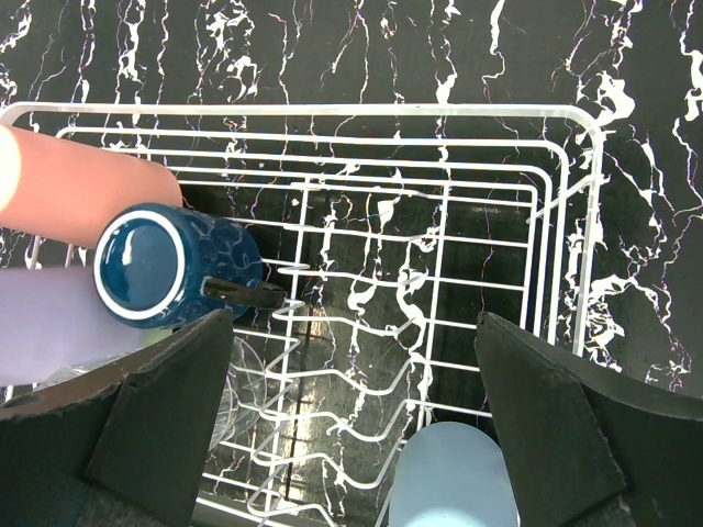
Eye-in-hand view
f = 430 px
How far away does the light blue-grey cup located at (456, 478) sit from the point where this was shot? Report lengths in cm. Its depth is about 22.1 cm.
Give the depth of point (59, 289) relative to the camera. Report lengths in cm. The depth is 28.1 cm.
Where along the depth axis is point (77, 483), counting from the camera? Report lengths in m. Estimated at 0.069 m.
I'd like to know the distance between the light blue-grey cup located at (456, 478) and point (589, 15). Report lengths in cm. approx 34.6 cm
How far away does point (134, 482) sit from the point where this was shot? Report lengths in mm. About 86 mm from the camera.
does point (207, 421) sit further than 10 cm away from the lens Yes.
